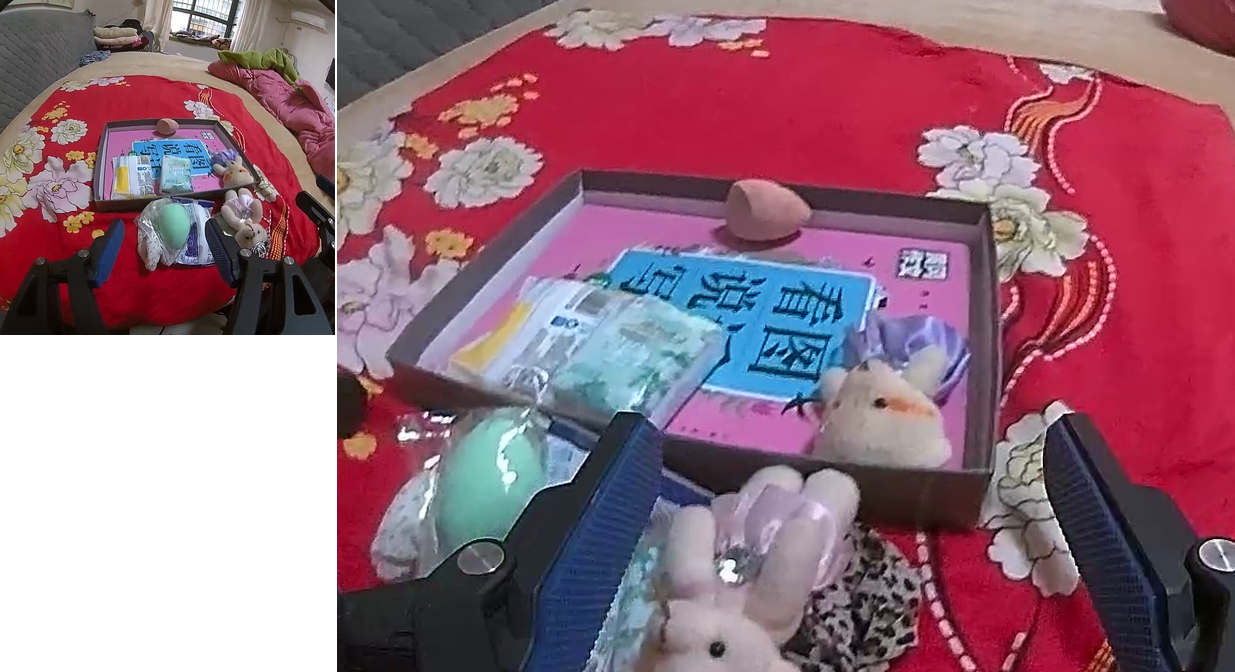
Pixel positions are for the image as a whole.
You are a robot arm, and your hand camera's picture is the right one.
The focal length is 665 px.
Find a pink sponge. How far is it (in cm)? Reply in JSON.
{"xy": [768, 209], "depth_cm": 41.3}
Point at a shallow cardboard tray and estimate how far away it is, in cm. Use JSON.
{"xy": [976, 359], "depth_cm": 33.3}
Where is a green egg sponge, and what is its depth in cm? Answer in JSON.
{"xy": [488, 473], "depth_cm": 20.9}
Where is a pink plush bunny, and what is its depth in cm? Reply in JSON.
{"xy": [723, 639], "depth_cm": 16.4}
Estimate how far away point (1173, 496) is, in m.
0.27
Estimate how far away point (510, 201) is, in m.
0.45
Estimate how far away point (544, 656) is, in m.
0.06
